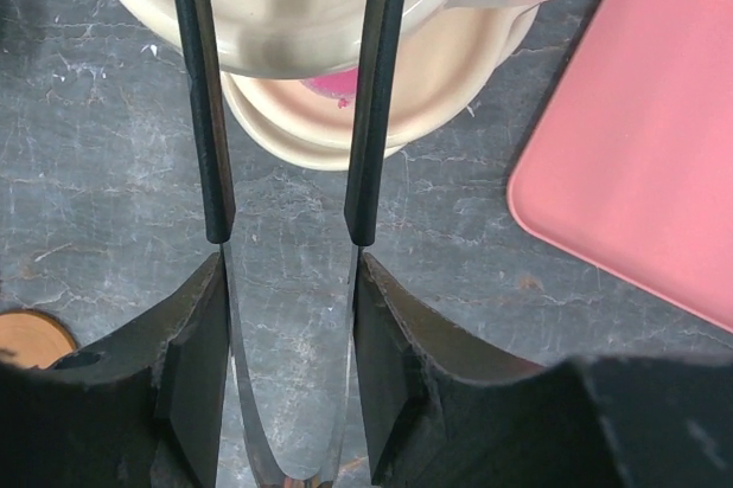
Input: Which side of the frame should the arm head for if it wants to touch the pink tray at (x=655, y=186): right or left?
(1) left (2) right
Output: 2
Input: Reading the photo right to left like a line of Arabic text, do you come to the pink tray at (x=655, y=186) before or after the photo's centre?
(1) before (2) after
Output: 1
